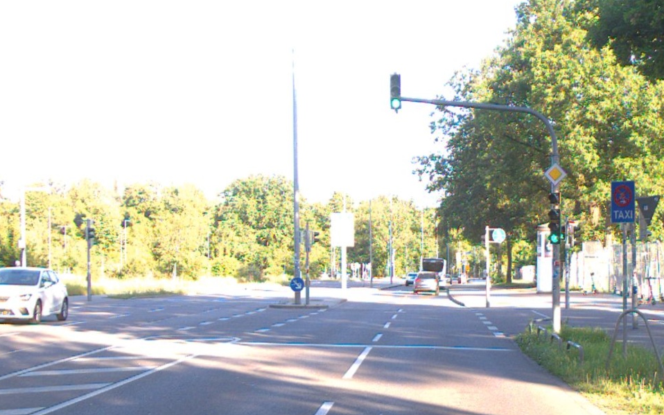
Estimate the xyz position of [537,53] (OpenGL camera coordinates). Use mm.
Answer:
(13694, 9789, -74205)

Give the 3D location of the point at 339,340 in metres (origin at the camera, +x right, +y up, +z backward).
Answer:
(0.16, -2.79, -24.66)

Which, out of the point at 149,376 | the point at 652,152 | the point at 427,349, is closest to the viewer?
the point at 149,376

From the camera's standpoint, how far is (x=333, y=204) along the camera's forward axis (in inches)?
2969

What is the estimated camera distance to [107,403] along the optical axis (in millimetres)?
13049

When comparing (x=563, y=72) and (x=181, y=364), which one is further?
(x=563, y=72)

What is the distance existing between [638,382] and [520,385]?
166cm

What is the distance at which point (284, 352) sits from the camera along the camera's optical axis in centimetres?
2124

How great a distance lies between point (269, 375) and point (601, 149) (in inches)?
2517

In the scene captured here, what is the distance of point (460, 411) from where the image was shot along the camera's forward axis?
1252cm

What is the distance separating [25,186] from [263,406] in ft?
172

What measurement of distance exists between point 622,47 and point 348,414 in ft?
63.7

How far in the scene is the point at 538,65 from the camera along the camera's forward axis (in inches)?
2897

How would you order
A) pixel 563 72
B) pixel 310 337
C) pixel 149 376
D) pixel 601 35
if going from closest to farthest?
pixel 149 376 < pixel 310 337 < pixel 601 35 < pixel 563 72

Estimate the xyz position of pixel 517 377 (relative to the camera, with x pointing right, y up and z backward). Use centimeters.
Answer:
(275, -242, -1639)

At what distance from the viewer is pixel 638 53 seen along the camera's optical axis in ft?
102

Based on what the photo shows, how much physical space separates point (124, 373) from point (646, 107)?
192 feet

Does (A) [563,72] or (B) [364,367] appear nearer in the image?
(B) [364,367]

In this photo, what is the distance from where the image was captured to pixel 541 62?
73.7m

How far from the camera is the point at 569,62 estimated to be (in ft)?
238

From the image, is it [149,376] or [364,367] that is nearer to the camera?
[149,376]

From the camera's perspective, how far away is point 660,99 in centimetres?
6985

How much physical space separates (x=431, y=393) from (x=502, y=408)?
1.54 m
